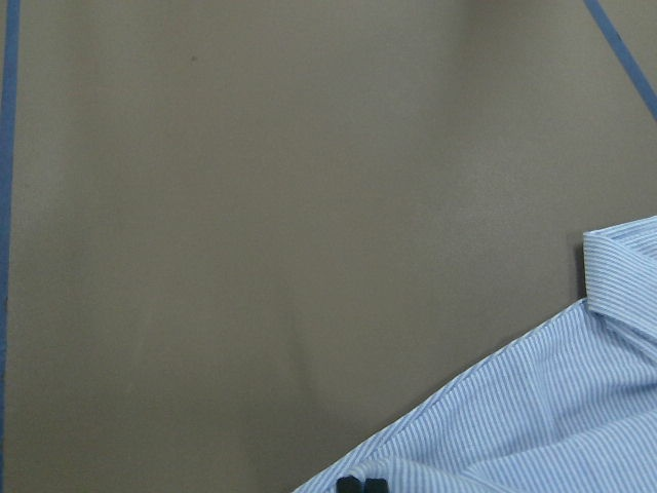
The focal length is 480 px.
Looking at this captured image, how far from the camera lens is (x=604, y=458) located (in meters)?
0.209

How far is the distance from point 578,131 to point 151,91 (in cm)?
26.8

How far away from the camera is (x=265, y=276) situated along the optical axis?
10.10 inches

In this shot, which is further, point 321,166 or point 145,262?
point 321,166

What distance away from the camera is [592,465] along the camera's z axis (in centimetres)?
20.8

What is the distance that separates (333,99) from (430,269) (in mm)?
126

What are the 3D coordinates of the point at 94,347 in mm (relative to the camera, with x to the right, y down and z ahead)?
(-119, 50, 243)

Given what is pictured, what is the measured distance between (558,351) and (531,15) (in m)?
0.232

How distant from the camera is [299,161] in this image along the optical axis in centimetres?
28.4

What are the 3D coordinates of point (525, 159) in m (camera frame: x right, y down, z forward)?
(0.116, -0.053, 0.283)

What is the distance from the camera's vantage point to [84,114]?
30.0cm

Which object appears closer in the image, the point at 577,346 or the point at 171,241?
the point at 577,346

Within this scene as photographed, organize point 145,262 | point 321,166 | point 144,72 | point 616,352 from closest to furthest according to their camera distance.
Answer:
point 616,352 → point 145,262 → point 321,166 → point 144,72

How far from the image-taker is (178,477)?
0.220 metres

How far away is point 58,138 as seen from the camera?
29.3 centimetres

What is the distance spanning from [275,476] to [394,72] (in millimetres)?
246

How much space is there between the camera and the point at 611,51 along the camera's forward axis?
315 millimetres

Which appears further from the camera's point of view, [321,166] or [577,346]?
[321,166]

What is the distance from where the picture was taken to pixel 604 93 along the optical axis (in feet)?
0.989

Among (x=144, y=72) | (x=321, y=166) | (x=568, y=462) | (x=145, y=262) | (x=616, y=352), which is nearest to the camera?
(x=568, y=462)

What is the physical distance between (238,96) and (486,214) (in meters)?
0.169

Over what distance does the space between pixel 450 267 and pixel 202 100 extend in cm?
18.5

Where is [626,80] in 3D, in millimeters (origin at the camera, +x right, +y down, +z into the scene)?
(191, -108, 305)
